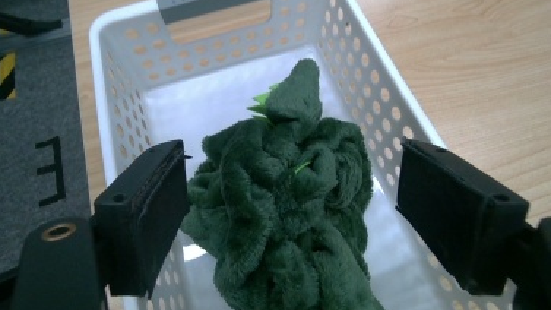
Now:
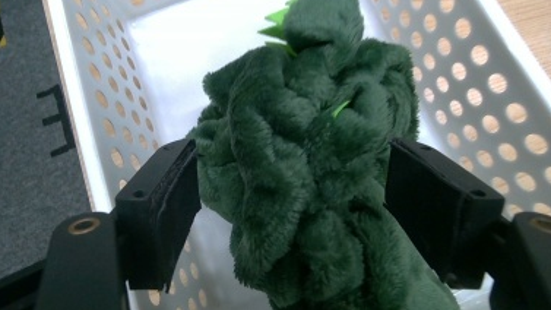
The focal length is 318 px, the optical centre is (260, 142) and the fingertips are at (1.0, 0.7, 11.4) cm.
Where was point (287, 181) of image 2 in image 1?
[259, 214]
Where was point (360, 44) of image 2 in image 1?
[319, 122]
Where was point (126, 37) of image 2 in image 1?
[141, 103]
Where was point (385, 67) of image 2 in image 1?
[339, 139]
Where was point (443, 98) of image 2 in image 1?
[390, 165]
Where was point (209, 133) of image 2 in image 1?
[204, 183]
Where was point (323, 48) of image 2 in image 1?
[292, 124]
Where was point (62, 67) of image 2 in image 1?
[97, 126]
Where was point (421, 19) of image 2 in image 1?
[371, 104]
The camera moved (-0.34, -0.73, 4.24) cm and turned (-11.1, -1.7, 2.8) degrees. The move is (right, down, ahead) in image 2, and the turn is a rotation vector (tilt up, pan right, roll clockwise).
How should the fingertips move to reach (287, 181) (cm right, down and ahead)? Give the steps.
Same point in image 1: (259, 214)
Lens distortion: small
With the camera's turn undone = (259, 214) rotated by (11.1, 1.7, -2.8) degrees = (270, 151)
Shift in y = 151 - 181 = -30 px
Pixels from centre = 151 - 142 = 9 px
Depth = (focal length * move down - pixels from centre * move ahead) / shift = (318 * (-0.73) - 9 * 4.24) / (-30) = (-232.14 - 38.16) / (-30) = -270.3 / (-30) = 9.0 cm
Right of the camera = (x - centre x) * depth / focal length = (287 - 260) * 9.0 / 318 = 0.8 cm
Down from the camera = (y - centre y) * depth / focal length = (181 - 142) * 9.0 / 318 = 1.1 cm
From the fingertips = (right, down, depth) - fingertips = (0.8, 1.1, 9.0) - (1.0, 0.7, 11.4) = (-0.2, 0.4, -2.4) cm
Between the fingers? yes
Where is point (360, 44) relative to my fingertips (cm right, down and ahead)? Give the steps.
Same point in image 1: (319, 122)
Lens distortion: small
With the camera's turn undone = (319, 122) rotated by (11.1, 1.7, -2.8) degrees = (328, 55)
Shift in x = 328 - 360 = -32 px
Pixels from centre = 328 - 260 = 68 px
Depth = (focal length * move right - pixels from centre * move ahead) / shift = (318 * (-0.34) - 68 * 4.24) / (-32) = (-108.12 - 288.32) / (-32) = -396.44 / (-32) = 12.4 cm
Right of the camera = (x - centre x) * depth / focal length = (360 - 260) * 12.4 / 318 = 3.9 cm
Down from the camera = (y - centre y) * depth / focal length = (44 - 142) * 12.4 / 318 = -3.8 cm
From the fingertips = (right, down, depth) - fingertips = (3.9, -3.8, 12.4) - (1.0, 0.7, 11.4) = (2.9, -4.5, 1.0) cm
Between the fingers? no
